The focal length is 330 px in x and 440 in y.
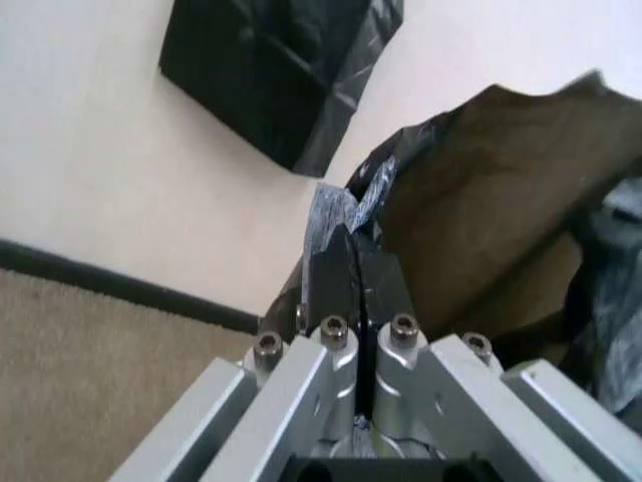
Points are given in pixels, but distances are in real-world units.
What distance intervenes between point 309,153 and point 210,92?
0.526 feet

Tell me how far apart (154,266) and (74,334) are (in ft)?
0.53

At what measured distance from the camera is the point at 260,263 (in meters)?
0.73

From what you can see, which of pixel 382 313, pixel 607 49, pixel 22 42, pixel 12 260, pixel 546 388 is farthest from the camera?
pixel 607 49

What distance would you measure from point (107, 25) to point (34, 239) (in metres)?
0.33

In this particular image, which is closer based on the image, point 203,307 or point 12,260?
point 12,260

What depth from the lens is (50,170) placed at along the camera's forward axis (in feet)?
1.64

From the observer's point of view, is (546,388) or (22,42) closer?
(546,388)

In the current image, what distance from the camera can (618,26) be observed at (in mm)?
634

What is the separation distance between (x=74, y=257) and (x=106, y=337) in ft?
0.42

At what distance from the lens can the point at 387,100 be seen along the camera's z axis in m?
0.59

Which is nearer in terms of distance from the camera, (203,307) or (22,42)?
(22,42)

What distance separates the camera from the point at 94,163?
1.680ft

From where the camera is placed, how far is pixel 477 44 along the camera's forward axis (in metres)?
0.57

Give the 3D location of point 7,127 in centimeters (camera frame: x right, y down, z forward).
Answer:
(-44.4, -12.1, 45.3)

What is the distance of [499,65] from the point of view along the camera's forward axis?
0.61 metres

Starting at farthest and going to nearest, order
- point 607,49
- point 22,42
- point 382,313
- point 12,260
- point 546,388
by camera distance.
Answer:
point 607,49 → point 12,260 → point 22,42 → point 382,313 → point 546,388

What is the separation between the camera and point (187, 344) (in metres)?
0.72

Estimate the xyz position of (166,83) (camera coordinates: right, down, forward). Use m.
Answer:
(-0.231, -0.175, 0.477)

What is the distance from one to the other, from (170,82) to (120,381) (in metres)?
0.42

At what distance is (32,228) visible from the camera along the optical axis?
544mm

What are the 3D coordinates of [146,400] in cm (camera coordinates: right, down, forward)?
(-33.2, 22.5, 60.9)

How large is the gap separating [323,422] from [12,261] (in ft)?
2.37
